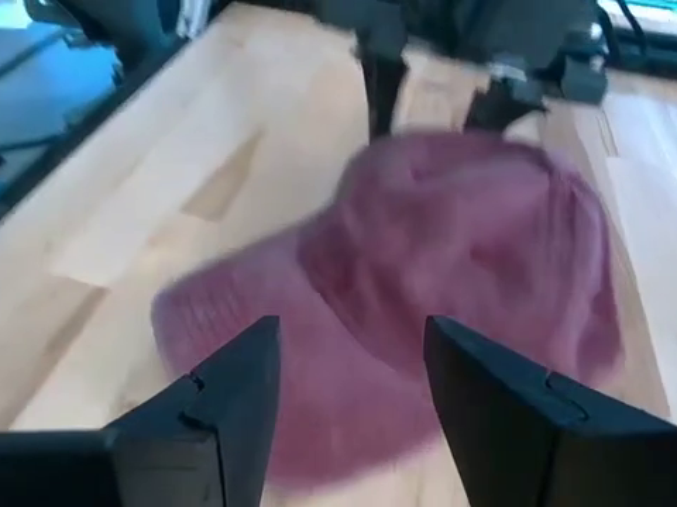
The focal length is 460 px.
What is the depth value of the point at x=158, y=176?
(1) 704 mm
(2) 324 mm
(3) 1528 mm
2
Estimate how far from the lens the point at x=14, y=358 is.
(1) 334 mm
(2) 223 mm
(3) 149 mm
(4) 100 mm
2
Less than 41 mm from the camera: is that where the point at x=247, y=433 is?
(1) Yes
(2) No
2
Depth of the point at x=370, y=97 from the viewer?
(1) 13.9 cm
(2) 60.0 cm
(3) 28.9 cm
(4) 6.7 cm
3
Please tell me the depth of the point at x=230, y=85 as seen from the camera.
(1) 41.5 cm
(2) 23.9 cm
1
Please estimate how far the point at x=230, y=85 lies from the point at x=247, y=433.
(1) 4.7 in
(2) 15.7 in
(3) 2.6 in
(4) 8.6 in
2
